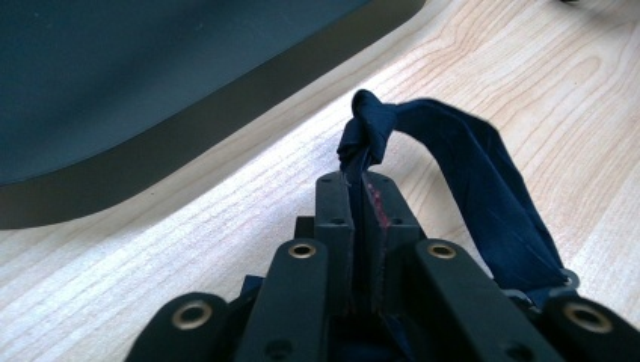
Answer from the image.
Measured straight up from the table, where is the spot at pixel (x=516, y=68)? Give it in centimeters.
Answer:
0.0 centimeters
